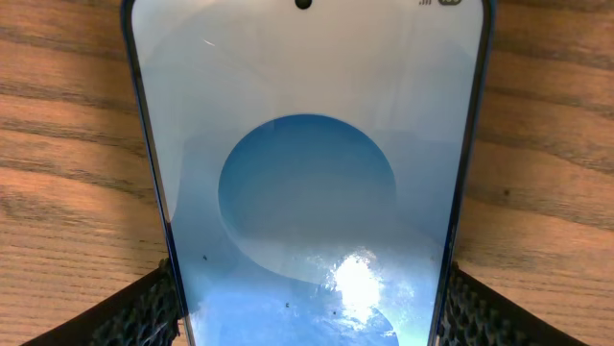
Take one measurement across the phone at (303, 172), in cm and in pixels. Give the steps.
Physical size ≈ 7.4 cm
Edge pixels: (153, 172), (465, 172)
Size in pixels = 465 − 153 = 312 px
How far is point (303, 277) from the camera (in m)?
0.084
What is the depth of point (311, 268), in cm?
8.3
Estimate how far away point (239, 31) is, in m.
0.062
